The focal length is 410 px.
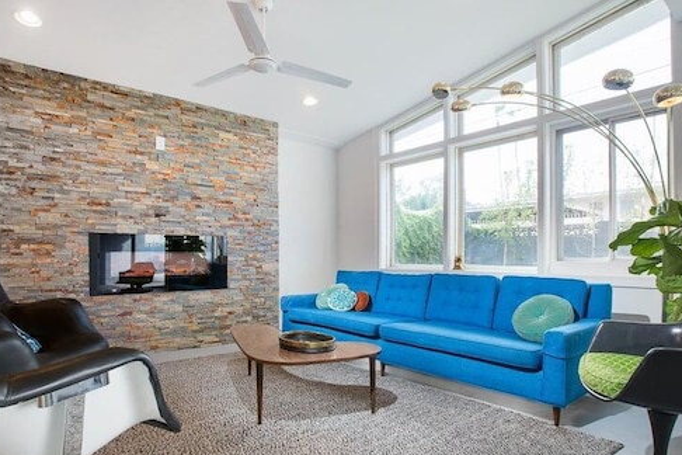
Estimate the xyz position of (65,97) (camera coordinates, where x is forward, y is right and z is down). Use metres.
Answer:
(4.06, -2.63, -1.22)

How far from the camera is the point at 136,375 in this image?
1.47m

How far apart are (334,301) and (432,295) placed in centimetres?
104

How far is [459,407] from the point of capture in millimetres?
2654

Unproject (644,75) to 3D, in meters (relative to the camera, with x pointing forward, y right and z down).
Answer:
(3.61, 2.60, -1.29)

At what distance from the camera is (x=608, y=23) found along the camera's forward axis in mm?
3877

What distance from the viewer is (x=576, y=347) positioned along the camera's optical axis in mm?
2447

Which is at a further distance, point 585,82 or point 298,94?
point 298,94

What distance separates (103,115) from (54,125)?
0.44 m

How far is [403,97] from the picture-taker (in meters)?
5.08

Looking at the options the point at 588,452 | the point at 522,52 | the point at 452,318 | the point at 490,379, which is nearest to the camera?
the point at 588,452

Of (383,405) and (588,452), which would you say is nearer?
(588,452)

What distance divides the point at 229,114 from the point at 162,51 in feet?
4.38

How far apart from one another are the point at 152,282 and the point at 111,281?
1.27 feet

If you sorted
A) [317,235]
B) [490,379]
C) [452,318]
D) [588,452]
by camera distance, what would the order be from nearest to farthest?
[588,452]
[490,379]
[452,318]
[317,235]

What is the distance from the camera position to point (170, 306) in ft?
14.8

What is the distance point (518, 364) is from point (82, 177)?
13.7 ft

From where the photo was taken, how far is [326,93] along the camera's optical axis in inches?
190

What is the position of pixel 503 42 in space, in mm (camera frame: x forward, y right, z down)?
(4212, 1605, -1813)

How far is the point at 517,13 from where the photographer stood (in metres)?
3.76

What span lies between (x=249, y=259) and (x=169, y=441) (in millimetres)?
3098

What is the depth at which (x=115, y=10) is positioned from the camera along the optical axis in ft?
10.8

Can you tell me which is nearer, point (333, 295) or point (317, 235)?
point (333, 295)
